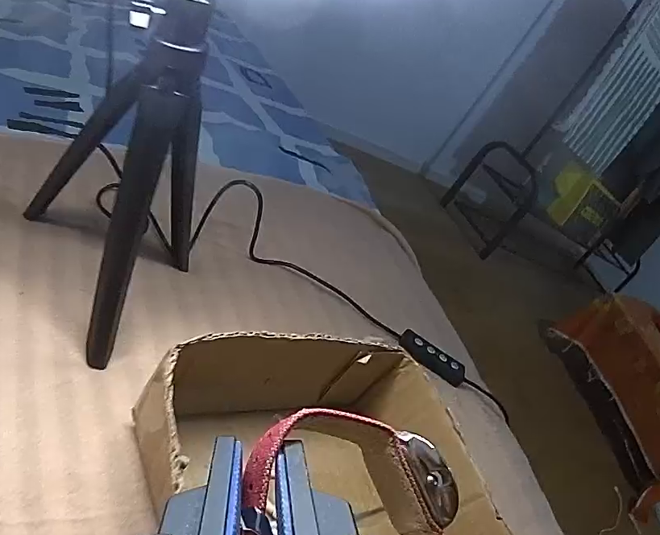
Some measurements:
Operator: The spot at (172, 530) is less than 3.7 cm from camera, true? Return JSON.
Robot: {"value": false}
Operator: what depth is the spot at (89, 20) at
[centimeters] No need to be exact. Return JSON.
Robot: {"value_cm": 70}
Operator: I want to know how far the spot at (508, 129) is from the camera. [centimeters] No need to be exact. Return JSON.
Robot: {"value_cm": 215}
